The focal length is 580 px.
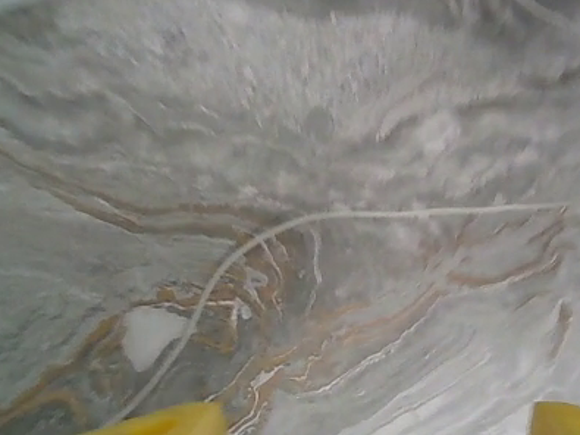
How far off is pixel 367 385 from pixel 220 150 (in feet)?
0.32

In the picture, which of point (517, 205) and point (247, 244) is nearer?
point (247, 244)

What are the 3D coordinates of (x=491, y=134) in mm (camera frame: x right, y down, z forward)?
(85, -35, 236)

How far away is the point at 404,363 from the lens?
0.642 ft

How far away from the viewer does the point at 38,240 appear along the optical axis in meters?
0.19

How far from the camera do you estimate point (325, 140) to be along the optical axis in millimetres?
220

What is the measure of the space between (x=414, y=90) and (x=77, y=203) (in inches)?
5.33

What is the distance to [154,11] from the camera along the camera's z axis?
22.5cm

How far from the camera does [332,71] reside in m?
0.23

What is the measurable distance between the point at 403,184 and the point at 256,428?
102 mm

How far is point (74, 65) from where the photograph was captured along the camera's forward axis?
21.1cm

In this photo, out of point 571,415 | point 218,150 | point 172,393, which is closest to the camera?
point 571,415

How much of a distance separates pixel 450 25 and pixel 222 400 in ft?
0.60

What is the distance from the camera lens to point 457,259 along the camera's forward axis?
8.39 inches

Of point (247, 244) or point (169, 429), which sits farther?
point (247, 244)

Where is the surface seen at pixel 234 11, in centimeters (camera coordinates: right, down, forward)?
(-2.1, -8.1, 23.1)

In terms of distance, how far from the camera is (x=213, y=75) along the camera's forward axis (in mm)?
220

